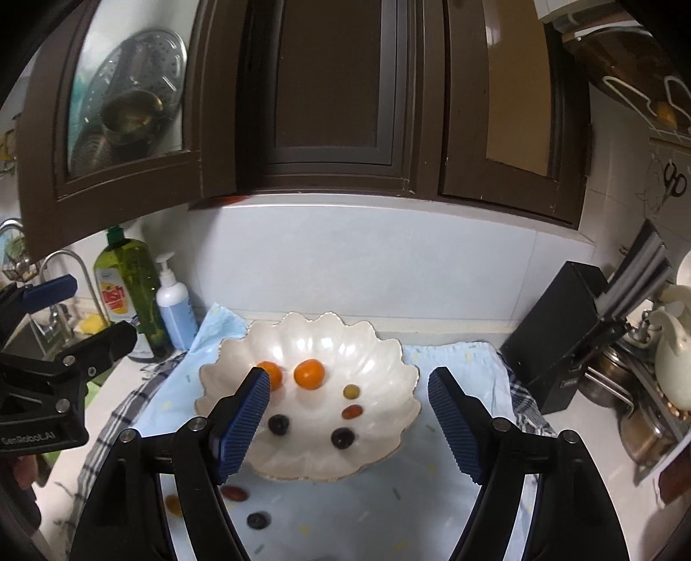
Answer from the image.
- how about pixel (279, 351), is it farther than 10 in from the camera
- yes
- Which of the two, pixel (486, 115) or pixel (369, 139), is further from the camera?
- Pixel (369, 139) sits farther back.
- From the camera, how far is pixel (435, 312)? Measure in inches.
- The camera is 17.8 in from pixel (435, 312).
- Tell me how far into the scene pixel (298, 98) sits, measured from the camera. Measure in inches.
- Around 15.9 in.
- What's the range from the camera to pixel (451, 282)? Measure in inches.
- 16.6 in or so.
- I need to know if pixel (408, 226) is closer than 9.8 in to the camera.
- no
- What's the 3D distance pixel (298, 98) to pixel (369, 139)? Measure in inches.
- Roughly 6.6 in.
